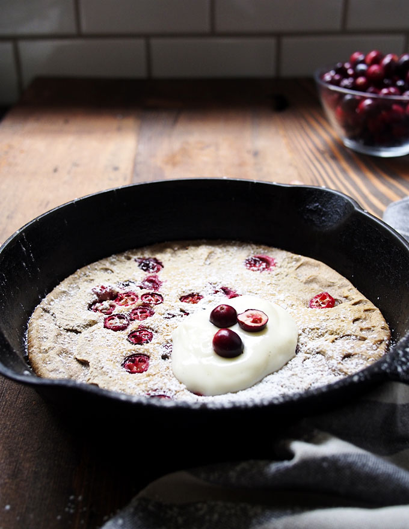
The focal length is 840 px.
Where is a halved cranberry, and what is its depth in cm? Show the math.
Location: (260, 262)
Opposite edges: (244, 263), (275, 262)
Span in pixels = √((275 − 244)² + (263 − 262)²) = 31 px
Real span ≈ 2.0 cm
Distance = focal length × real span / span in pixels = 840 × 2.0 / 31 = 54.2 cm
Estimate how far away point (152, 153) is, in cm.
71.4
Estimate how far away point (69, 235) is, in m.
0.533
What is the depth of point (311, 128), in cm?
77.5
